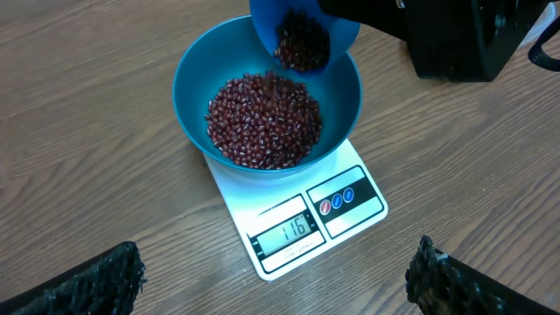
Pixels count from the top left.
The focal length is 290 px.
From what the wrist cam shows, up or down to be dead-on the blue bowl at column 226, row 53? Up.
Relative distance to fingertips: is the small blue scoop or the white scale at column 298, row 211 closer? The small blue scoop.
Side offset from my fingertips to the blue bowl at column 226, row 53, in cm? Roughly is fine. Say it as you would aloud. Six centimetres to the left.
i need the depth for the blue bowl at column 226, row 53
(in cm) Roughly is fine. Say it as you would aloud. Twenty-nine centimetres.
